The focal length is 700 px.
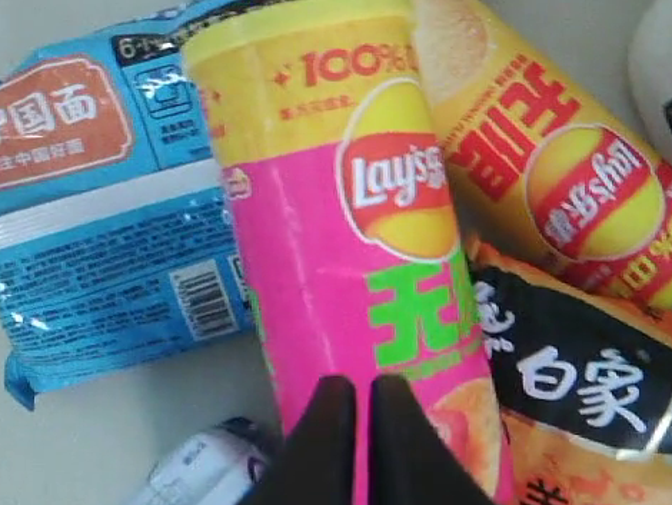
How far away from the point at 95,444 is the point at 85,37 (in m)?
0.159

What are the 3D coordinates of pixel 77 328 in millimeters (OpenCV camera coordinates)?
(-89, 26, 251)

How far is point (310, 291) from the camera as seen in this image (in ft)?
0.611

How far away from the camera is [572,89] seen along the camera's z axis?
0.265 metres

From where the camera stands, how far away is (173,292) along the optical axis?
257 mm

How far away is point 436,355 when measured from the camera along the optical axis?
0.620 feet

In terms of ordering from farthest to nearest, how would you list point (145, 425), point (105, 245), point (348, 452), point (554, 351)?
point (145, 425), point (105, 245), point (554, 351), point (348, 452)

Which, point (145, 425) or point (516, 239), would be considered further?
point (145, 425)

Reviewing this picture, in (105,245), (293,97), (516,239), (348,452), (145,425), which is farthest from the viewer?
(145,425)

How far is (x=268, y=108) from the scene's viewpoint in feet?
0.600

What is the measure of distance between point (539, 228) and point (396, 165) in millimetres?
97

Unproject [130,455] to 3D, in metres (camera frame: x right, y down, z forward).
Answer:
(-0.083, 0.082, 0.294)

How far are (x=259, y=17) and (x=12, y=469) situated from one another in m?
0.214

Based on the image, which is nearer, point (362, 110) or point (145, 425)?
point (362, 110)

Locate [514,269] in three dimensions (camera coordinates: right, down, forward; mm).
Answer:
(61, 6, 237)

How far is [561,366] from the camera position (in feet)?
0.735

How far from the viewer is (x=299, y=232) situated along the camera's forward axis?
18.5 cm

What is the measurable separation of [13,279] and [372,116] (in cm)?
13.6

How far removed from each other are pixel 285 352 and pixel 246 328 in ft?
0.258

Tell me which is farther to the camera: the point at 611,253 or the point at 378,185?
the point at 611,253

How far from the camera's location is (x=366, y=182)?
183 millimetres

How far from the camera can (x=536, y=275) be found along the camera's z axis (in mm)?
237

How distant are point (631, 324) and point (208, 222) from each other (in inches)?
5.89
